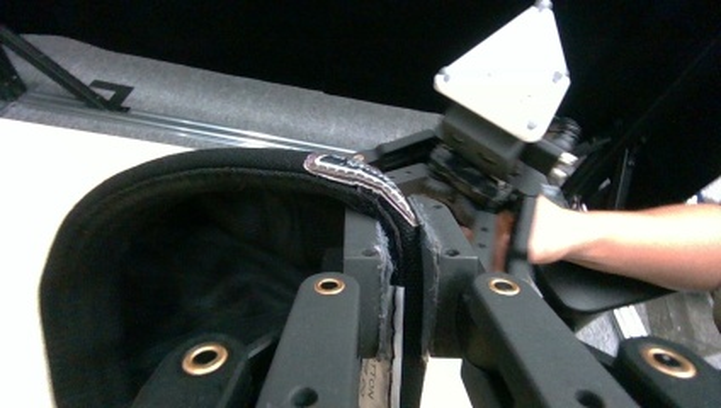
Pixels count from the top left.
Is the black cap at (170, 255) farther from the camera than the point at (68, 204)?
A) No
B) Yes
A
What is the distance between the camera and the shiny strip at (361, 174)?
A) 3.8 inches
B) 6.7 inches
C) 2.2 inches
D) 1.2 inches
A
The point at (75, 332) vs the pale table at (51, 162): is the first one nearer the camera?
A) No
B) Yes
B
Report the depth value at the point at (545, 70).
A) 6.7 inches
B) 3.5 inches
A
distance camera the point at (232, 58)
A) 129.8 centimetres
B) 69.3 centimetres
A
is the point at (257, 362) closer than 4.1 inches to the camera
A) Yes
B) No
A
